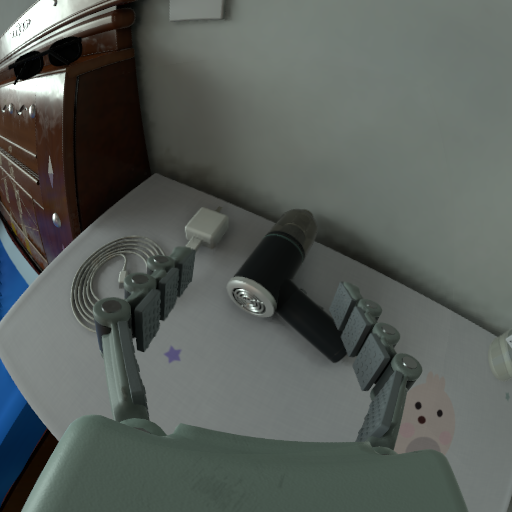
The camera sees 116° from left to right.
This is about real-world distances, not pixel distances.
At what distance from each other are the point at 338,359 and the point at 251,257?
142 millimetres

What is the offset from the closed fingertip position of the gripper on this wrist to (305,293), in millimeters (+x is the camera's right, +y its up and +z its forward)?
(49, -22, 126)

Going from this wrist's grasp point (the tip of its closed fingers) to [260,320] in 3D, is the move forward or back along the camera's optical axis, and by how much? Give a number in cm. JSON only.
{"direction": "forward", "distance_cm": 13.2}

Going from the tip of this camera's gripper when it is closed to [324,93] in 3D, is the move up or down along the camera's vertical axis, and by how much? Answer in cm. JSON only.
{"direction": "up", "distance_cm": 19.7}

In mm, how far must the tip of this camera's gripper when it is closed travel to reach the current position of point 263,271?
104

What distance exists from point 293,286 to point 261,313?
45 mm

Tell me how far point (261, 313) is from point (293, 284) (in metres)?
0.046

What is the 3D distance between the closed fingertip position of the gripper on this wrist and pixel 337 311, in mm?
47

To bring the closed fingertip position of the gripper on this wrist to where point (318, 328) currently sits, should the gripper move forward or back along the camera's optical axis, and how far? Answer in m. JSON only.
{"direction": "forward", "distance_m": 0.092}

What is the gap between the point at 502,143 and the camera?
0.153 metres

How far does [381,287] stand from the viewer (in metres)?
0.323

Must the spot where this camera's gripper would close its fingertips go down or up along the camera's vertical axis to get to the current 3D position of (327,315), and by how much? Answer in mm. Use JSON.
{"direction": "down", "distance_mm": 42}

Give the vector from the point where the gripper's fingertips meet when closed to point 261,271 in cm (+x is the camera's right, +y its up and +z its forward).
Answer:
(0.0, 0.4, 10.4)

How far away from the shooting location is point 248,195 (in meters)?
0.395

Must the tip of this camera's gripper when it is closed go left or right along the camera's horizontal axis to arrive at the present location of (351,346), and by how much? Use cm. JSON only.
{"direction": "right", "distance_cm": 4.4}

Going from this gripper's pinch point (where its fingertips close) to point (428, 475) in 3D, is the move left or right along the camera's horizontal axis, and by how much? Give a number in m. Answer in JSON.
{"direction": "right", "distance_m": 0.029}

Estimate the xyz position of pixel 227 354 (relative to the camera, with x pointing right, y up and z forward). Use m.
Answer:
(-0.030, -0.104, 0.252)

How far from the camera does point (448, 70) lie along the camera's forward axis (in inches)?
5.62

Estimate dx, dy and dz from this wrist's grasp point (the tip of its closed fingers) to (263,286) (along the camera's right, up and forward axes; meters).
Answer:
(0.002, -0.010, 0.095)

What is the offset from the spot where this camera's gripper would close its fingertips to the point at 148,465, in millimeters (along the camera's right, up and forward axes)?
(-23, -13, -121)
